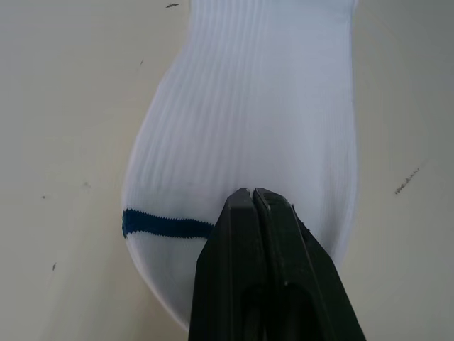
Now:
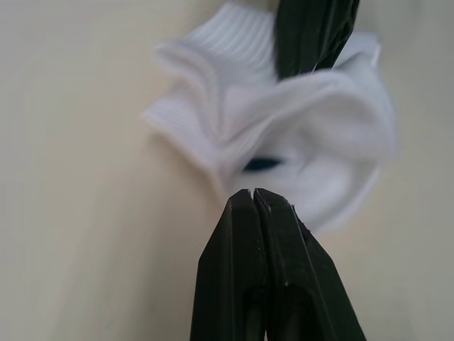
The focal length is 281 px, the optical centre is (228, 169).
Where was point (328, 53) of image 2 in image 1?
moved
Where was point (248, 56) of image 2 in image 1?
out of view
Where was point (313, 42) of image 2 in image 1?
out of view
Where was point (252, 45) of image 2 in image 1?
out of view
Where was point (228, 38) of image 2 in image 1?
out of view
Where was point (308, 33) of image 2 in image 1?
out of view
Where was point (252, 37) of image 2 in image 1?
out of view
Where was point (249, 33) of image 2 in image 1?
out of view
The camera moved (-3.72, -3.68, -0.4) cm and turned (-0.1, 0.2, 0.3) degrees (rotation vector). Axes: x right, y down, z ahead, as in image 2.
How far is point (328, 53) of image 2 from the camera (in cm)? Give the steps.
Same point in image 1: it moved, so can't triangulate
Estimated depth ≈ 11.5 cm
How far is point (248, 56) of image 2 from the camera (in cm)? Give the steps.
Same point in image 1: out of view, so can't triangulate
Estimated depth ≈ 13.0 cm
